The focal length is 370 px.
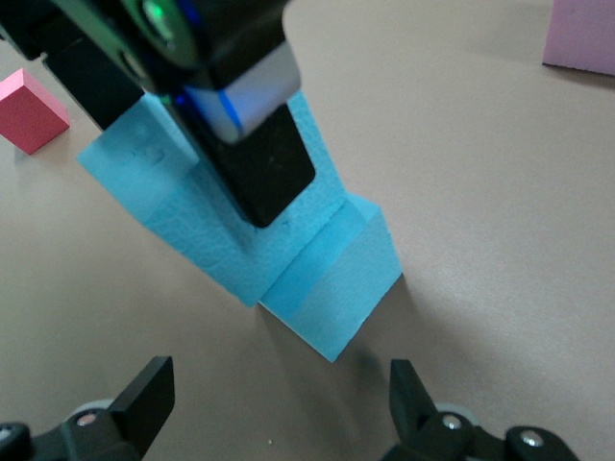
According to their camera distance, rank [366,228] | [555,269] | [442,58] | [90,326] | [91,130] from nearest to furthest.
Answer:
[366,228] → [555,269] → [90,326] → [442,58] → [91,130]

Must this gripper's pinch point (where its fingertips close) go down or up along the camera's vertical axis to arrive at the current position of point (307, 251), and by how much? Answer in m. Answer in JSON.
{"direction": "up", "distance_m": 0.052}

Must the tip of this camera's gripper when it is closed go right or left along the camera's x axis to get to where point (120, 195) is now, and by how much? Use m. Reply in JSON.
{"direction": "left", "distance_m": 0.045}

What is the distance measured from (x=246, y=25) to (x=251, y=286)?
95 millimetres

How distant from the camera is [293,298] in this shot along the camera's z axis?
14.2 centimetres

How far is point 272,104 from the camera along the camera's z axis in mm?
82

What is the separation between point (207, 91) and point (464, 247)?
0.519 ft

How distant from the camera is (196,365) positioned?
208mm

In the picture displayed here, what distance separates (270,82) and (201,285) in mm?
183

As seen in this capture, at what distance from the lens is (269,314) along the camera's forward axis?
0.688ft

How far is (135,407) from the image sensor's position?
116 mm

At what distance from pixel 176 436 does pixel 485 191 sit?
209mm

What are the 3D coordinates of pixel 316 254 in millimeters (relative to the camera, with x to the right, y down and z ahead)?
(3, 9, 148)

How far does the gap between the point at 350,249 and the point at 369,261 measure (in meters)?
0.02

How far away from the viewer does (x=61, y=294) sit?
282 millimetres

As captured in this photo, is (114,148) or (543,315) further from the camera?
(543,315)

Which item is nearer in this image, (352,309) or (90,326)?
(352,309)

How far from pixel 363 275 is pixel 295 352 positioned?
0.06m

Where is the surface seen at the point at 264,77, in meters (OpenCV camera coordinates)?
(-0.009, -0.032, 0.077)

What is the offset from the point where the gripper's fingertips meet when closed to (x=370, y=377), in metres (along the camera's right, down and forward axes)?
(0.039, 0.008, 0.008)

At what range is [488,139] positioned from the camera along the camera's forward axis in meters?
0.22

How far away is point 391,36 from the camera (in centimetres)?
31.6

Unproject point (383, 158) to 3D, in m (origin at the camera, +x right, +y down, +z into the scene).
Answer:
(0.048, -0.048, 0.243)

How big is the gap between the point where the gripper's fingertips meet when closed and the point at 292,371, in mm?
25

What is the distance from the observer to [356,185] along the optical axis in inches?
9.39

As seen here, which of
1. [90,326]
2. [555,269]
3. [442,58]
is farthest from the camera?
[442,58]

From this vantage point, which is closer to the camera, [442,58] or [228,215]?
[228,215]
